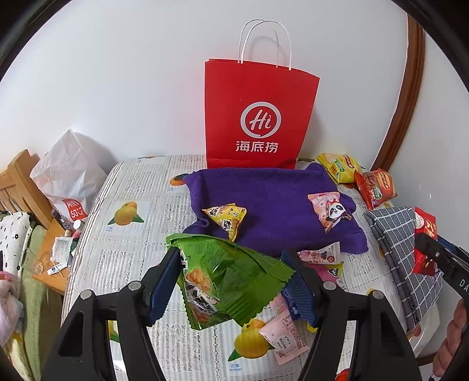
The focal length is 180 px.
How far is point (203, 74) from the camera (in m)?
0.348
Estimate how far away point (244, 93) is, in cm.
29.0
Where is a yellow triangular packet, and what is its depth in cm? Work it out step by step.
Location: (227, 217)
Edge pixels: (218, 225), (239, 206)
Span in the image = √((239 - 218)² + (225 - 206)²) = 28 px
Physical span ≈ 4.9 cm
Distance = focal length × physical span / span in the image = 180 × 4.9 / 28 = 31.5 cm
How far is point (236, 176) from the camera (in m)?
0.409
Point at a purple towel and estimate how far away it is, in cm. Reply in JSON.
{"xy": [273, 190], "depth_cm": 41.1}
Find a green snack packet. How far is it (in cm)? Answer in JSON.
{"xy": [229, 278], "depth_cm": 8.3}
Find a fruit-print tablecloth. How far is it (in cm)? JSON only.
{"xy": [132, 234], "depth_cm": 30.9}
